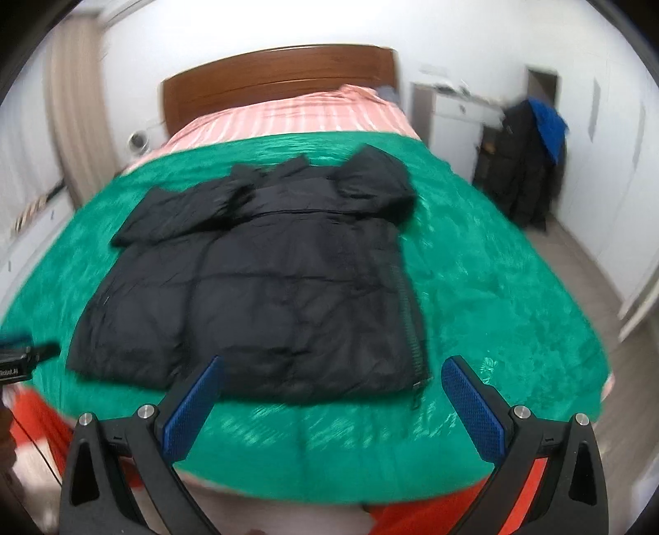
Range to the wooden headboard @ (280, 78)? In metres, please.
The wooden headboard @ (280, 78) sits about 1.429 m away.

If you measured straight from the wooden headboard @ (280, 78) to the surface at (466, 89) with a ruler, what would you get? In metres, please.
approx 1.415 m

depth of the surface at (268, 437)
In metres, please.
Approximately 0.191 m.

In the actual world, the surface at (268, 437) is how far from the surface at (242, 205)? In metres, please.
About 0.331 m, straight-line.

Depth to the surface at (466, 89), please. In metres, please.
That's 1.346 m.

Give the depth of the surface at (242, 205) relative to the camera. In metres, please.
Roughly 0.379 m.

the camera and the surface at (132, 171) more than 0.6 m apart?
yes

